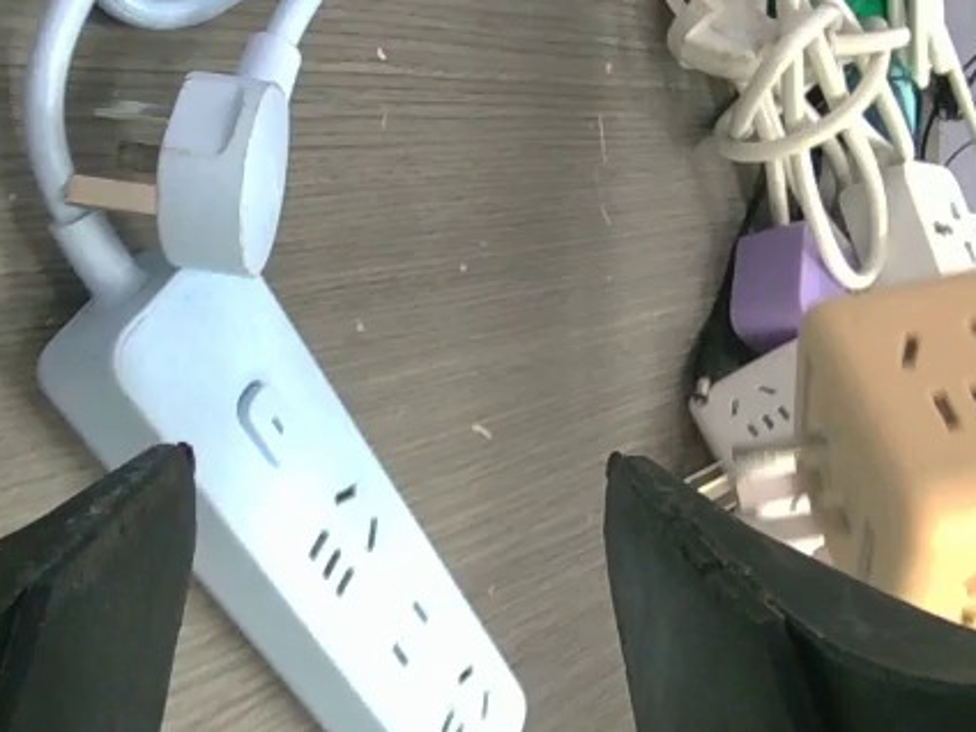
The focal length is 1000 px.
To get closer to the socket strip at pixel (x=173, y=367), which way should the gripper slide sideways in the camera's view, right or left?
left

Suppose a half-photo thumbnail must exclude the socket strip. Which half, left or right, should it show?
right

